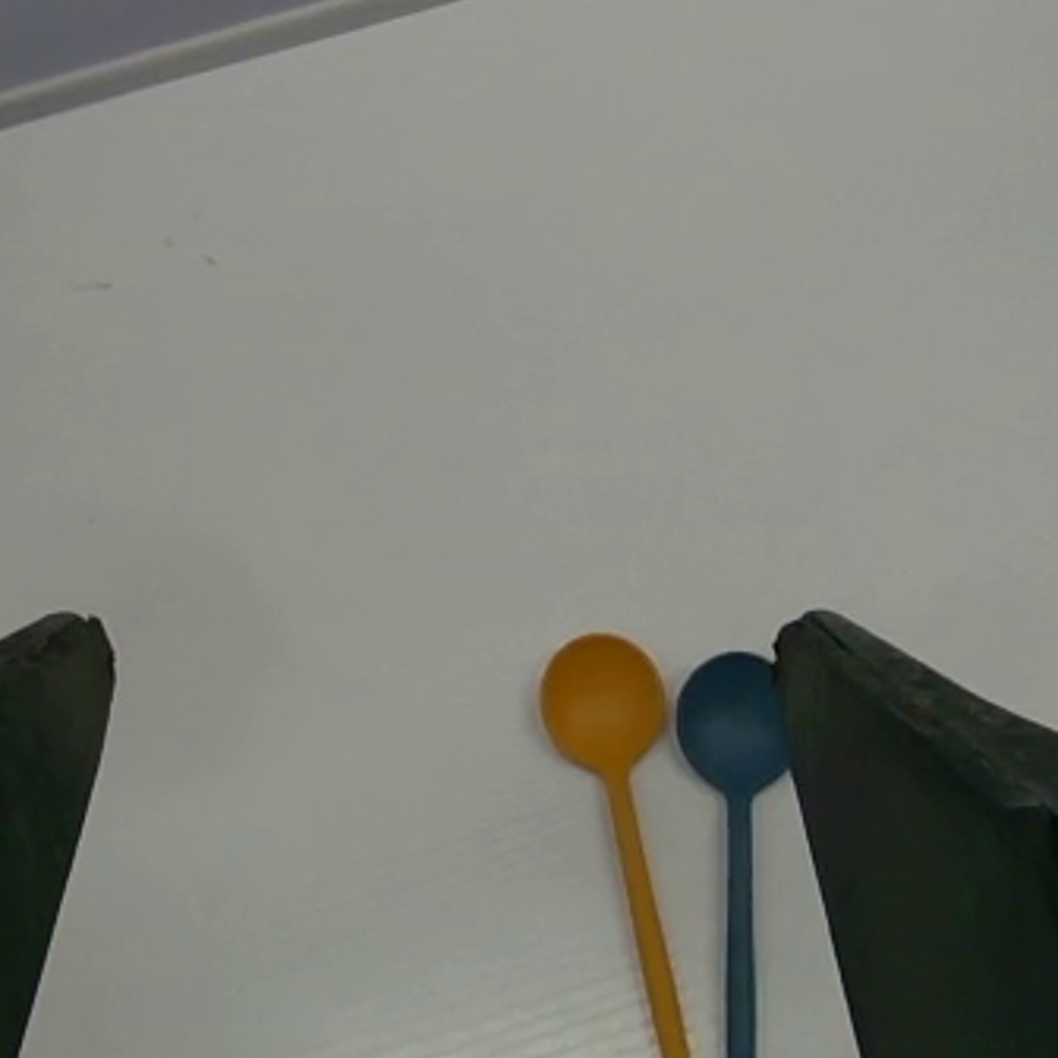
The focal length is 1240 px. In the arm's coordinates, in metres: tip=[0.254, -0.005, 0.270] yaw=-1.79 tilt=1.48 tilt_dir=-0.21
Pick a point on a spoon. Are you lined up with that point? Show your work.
Spoon: at (606, 688)
Going straight down, the gripper lands at: (598, 1035)
Error right in the picture ≈ 0.010 m
Error up in the picture ≈ 0.108 m
Picture right, in the arm's axes = (cos(yaw), sin(yaw)) = (cos(-1.79), sin(-1.79)) = (-0.217, -0.976)
Picture up, in the arm's axes = (-sin(yaw), cos(yaw)) = (0.976, -0.217)
Move = error right × picture right + error up × picture up = 0.010 × (-0.217, -0.976) + 0.108 × (0.976, -0.217) = (0.103, -0.033) m
New position = tip + move = (0.254, -0.005) + (0.103, -0.033) = (0.357, -0.038) m
Distance to move = √(0.103² + (-0.033)²) = 0.108 m
Lined up (within 0.02 m)? 0.108 ≥ 0.02, so no
